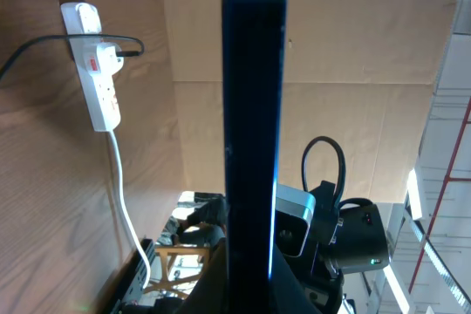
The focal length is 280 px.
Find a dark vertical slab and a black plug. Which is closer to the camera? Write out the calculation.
Dark vertical slab: at (252, 131), depth ≈ 5.5 cm
Black plug: at (129, 54), depth ≈ 47.7 cm
Compare the depths: 5.5 < 47.7
Closer to the camera: dark vertical slab
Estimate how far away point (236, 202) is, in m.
0.060
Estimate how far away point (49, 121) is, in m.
0.402
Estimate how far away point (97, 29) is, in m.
0.453
